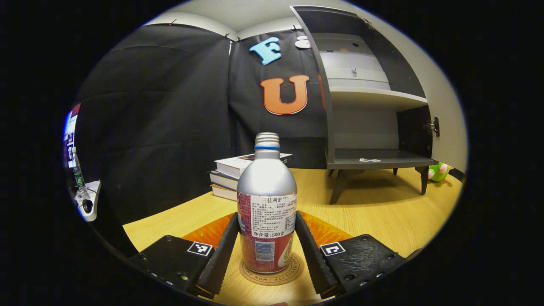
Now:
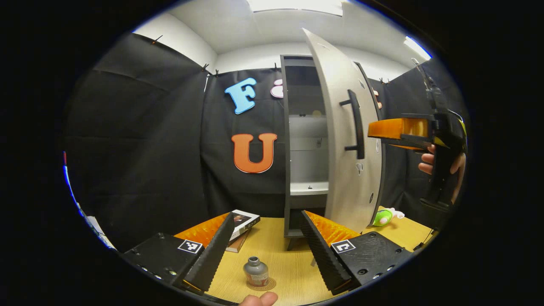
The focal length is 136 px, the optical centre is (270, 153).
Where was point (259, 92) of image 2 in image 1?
[284, 45]
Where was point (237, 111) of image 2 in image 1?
[264, 62]
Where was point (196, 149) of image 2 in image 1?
[223, 98]
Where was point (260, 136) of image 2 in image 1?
[290, 78]
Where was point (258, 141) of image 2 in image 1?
[289, 83]
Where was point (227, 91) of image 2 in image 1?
[251, 49]
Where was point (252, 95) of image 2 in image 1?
[277, 48]
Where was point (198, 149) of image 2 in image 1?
[225, 98]
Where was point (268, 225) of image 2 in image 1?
[304, 174]
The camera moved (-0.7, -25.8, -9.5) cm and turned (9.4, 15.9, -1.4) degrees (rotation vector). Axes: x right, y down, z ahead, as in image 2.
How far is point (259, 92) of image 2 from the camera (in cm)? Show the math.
Same point in image 1: (284, 45)
Lens distortion: too large to triangulate
Estimated depth ≈ 95.4 cm
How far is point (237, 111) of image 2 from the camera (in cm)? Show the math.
Same point in image 1: (264, 62)
Lens distortion: too large to triangulate
Estimated depth ≈ 93.0 cm
